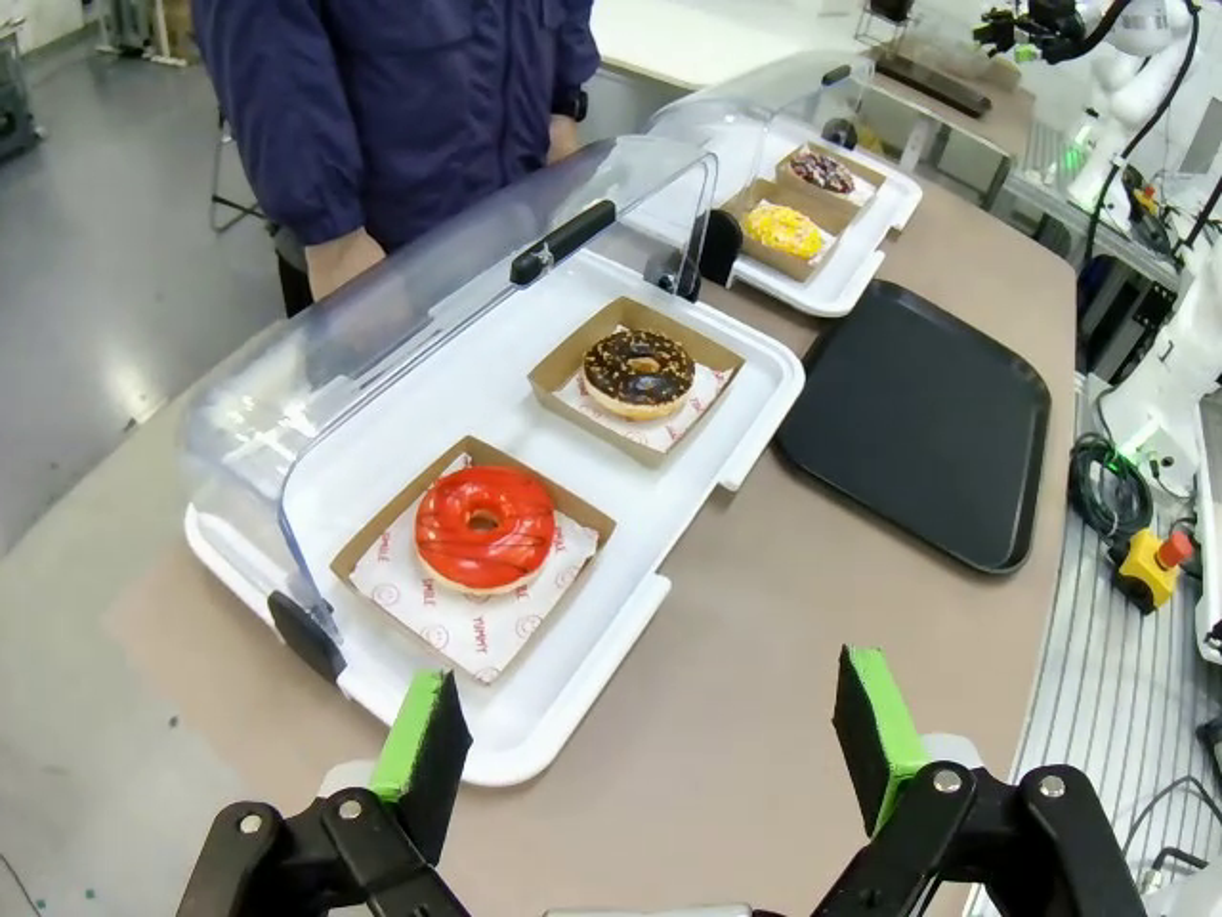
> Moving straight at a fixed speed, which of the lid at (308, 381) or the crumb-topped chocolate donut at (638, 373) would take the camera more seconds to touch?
the crumb-topped chocolate donut
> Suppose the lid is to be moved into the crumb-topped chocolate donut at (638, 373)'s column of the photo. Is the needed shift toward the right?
yes
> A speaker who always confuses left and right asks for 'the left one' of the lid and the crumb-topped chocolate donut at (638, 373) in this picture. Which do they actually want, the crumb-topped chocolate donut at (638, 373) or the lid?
the crumb-topped chocolate donut
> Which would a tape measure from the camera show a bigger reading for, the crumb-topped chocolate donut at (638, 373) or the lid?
the crumb-topped chocolate donut
